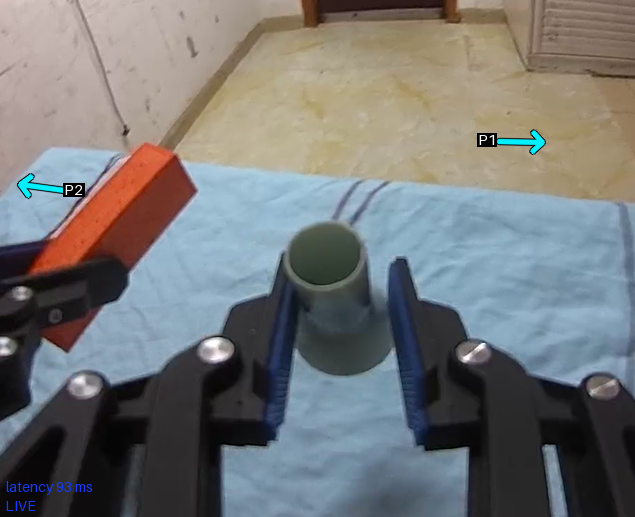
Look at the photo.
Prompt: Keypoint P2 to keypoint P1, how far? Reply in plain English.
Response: 149.6 centimeters or so.

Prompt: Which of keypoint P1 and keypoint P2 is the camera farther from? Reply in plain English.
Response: I think keypoint P1.

